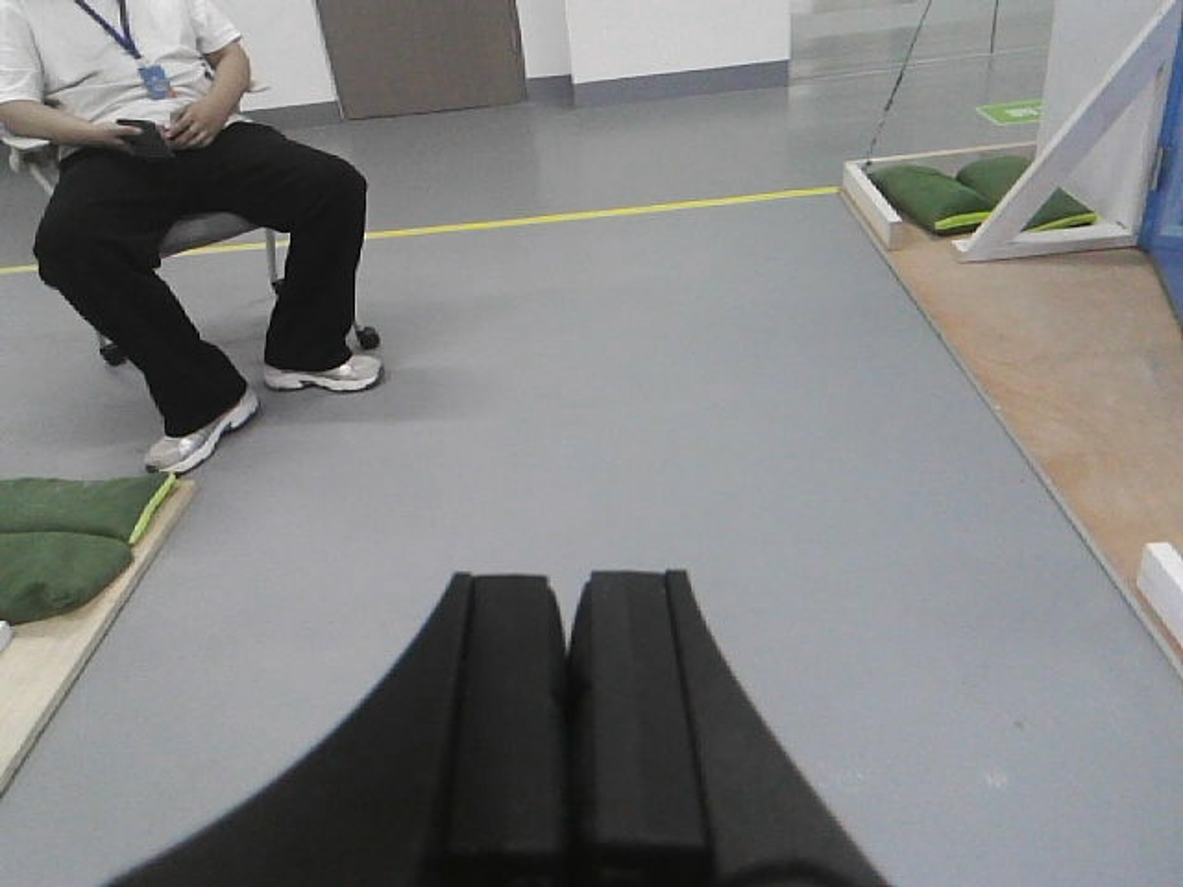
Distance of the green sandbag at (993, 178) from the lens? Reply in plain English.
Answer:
Along the camera's viewing axis, the green sandbag at (993, 178) is 97.0 in out.
